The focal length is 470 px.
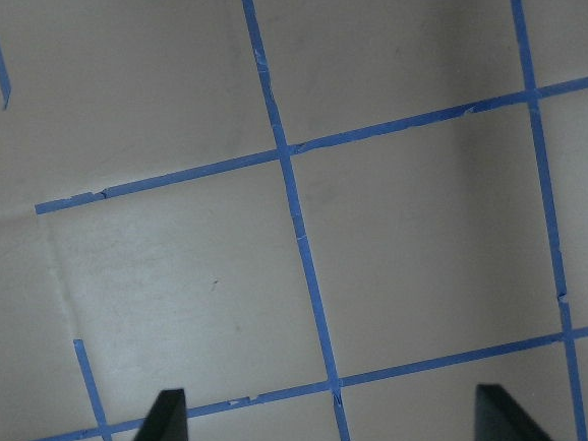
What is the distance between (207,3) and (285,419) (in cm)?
41.6

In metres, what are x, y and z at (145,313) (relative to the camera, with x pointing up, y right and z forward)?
(-0.094, -0.149, 0.476)

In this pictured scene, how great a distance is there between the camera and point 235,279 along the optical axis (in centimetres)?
47.0

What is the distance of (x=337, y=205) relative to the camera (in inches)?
18.09

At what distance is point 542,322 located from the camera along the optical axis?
47.2 centimetres

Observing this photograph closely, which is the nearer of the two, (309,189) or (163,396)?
(163,396)

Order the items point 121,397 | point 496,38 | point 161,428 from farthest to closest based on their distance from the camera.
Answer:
1. point 121,397
2. point 496,38
3. point 161,428

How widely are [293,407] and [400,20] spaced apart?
393mm

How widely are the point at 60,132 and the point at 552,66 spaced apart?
1.533ft

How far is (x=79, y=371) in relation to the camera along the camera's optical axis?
485 mm

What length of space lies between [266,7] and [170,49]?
0.10 m

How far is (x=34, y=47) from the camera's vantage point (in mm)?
443

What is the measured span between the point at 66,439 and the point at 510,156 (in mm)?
536

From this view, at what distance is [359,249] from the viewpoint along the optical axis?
465 mm

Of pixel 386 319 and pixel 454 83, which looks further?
pixel 386 319

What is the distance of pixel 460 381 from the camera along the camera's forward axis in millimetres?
481

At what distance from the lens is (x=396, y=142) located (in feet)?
1.48

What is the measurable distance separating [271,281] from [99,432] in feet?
0.80

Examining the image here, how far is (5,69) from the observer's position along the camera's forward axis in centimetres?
44.6

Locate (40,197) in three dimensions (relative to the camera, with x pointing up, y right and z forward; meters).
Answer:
(0.022, -0.249, 0.462)

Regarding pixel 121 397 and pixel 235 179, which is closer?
pixel 235 179

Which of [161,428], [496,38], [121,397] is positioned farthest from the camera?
[121,397]

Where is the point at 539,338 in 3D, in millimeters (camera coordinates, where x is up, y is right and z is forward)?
(-119, 247, 474)
